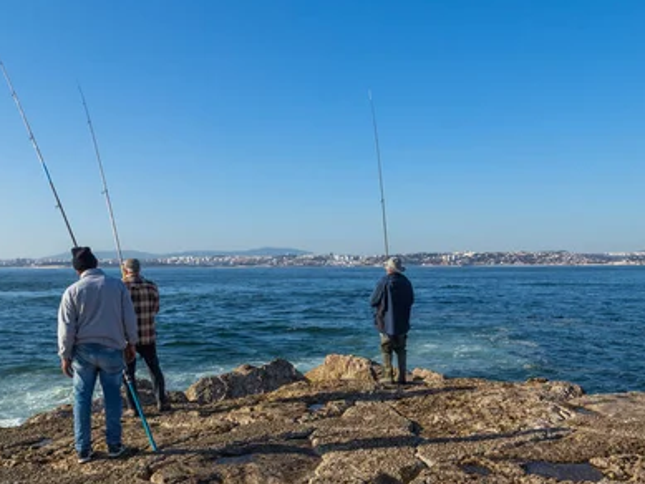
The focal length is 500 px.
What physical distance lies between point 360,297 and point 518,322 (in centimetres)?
2013

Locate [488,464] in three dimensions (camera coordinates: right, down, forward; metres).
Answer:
(1.52, 2.04, 4.44)

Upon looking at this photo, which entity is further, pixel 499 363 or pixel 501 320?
pixel 501 320

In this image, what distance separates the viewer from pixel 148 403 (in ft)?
26.9

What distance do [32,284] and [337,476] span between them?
281 ft

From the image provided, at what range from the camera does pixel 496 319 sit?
2792 cm

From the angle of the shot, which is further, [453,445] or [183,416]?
[183,416]

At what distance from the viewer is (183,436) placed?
570 cm

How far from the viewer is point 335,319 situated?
28.6 m

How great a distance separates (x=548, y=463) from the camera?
4501mm

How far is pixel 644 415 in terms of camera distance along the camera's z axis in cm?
581

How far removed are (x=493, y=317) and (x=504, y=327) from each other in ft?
14.7

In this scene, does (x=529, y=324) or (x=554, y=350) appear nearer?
(x=554, y=350)

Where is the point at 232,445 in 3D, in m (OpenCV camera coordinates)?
(-0.93, 2.15, 5.29)

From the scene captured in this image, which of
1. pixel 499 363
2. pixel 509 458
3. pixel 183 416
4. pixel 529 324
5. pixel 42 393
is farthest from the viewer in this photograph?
pixel 529 324

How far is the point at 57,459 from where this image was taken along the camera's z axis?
16.6ft

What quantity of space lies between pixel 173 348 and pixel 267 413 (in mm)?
14173

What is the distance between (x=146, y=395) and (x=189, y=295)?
40.9 metres

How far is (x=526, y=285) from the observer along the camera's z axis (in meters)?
61.7

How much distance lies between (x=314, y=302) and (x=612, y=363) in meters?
26.3

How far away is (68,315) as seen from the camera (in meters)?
4.89

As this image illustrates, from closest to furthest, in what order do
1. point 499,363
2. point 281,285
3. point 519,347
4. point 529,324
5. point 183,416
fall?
point 183,416, point 499,363, point 519,347, point 529,324, point 281,285

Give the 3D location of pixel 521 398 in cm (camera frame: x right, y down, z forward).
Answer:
(270, 213, 658)
